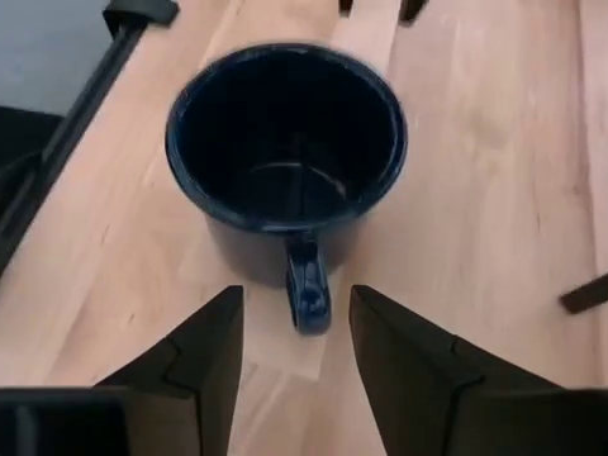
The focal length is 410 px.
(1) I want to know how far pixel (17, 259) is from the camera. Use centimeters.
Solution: roughly 23.2 centimeters
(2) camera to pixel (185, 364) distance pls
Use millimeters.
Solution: roughly 63 millimeters
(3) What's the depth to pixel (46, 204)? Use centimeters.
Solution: roughly 24.9 centimeters
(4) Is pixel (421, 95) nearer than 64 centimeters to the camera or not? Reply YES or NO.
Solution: YES
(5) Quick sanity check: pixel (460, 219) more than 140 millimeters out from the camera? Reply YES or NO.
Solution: YES
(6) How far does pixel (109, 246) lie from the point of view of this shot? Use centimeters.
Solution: roughly 23.8 centimeters
